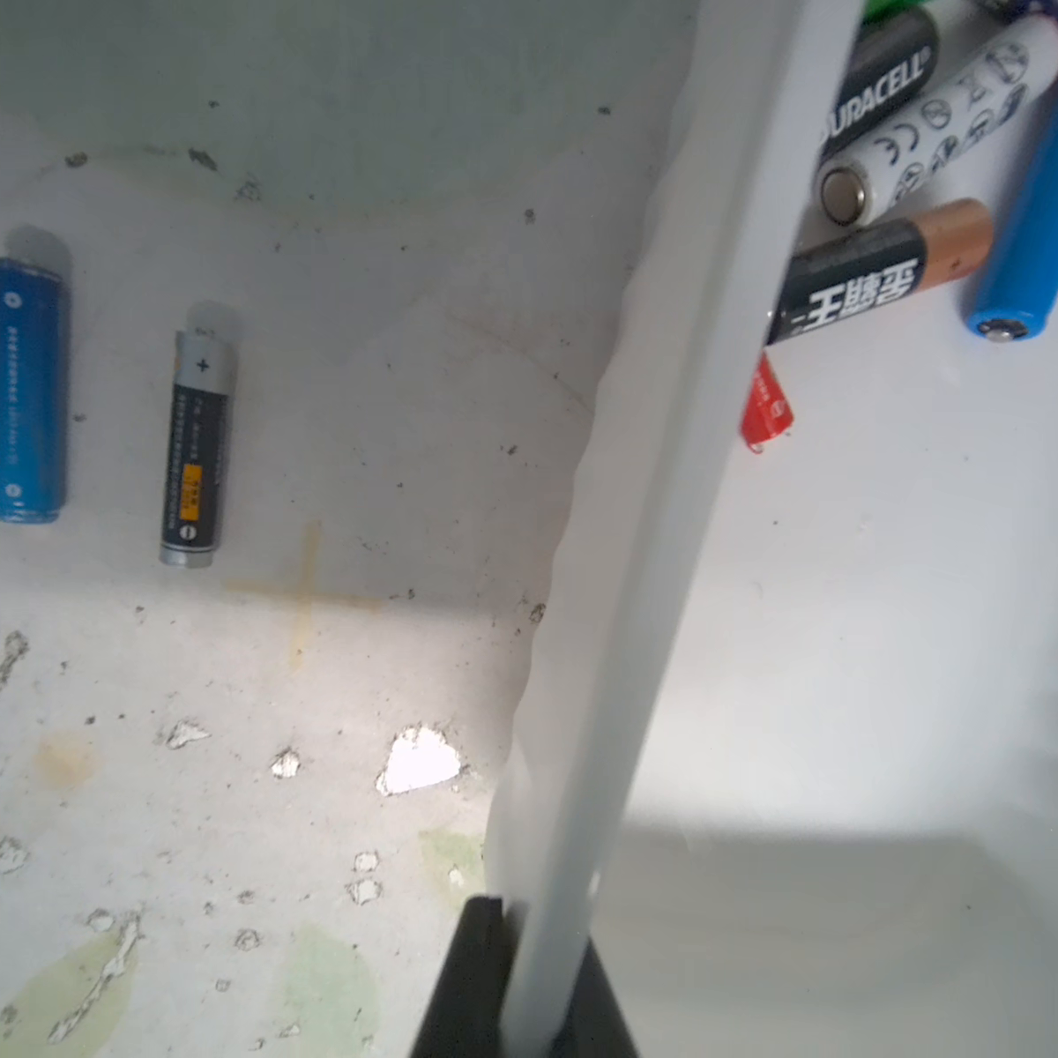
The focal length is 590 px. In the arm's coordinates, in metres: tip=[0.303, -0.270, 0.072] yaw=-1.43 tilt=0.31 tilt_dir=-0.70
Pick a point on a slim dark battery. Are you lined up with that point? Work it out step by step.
Slim dark battery: pixel (898, 258)
Going straight down, the gripper lands at: (467, 708)
Offset right in the picture ≈ 0.081 m
Offset up in the picture ≈ 0.096 m
Picture right, in the arm's axes = (cos(yaw), sin(yaw)) = (cos(-1.43), sin(-1.43)) = (0.140, -0.990)
Picture up, in the arm's axes = (-sin(yaw), cos(yaw)) = (0.990, 0.140)
Move = offset right · picture right + offset up · picture up = 0.081 · (0.140, -0.990) + 0.096 · (0.990, 0.140) = (0.106, -0.067) m
Target = tip + move = (0.303, -0.270) + (0.106, -0.067) = (0.409, -0.337) m
Distance to move = √(0.106² + (-0.067)²) = 0.125 m
Lined up (within 0.02 m)? 0.125 ≥ 0.02, so no
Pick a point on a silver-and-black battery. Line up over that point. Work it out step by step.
Silver-and-black battery: pixel (204, 361)
Going straight down, the gripper lands at: (467, 708)
Offset right in the picture ≈ -0.050 m
Offset up in the picture ≈ 0.078 m
Picture right, in the arm's axes = (cos(yaw), sin(yaw)) = (cos(-1.43), sin(-1.43)) = (0.140, -0.990)
Picture up, in the arm's axes = (-sin(yaw), cos(yaw)) = (0.990, 0.140)
Move = offset right · picture right + offset up · picture up = -0.050 · (0.140, -0.990) + 0.078 · (0.990, 0.140) = (0.070, 0.060) m
Target = tip + move = (0.303, -0.270) + (0.070, 0.060) = (0.373, -0.210) m
Distance to move = √(0.070² + 0.060²) = 0.092 m
Lined up to begin with (within 0.02 m)? 0.092 ≥ 0.02, so no
